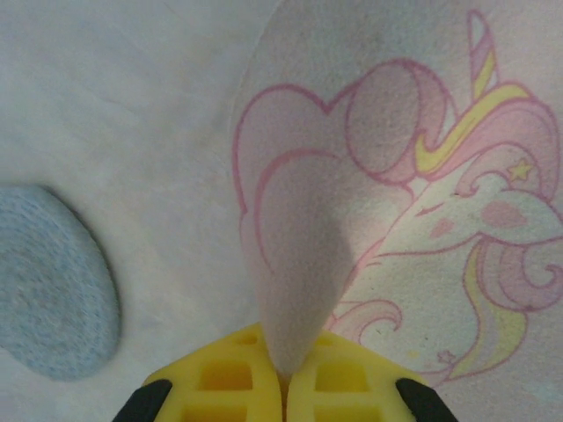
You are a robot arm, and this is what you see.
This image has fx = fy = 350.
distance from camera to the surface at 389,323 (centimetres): 10.9
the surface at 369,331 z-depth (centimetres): 11.1
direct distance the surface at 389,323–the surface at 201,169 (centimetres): 8.1
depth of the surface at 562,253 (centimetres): 9.0
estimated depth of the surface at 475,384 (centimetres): 10.6
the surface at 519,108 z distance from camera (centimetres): 8.2
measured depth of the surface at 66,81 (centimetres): 13.5
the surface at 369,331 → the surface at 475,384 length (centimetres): 3.5
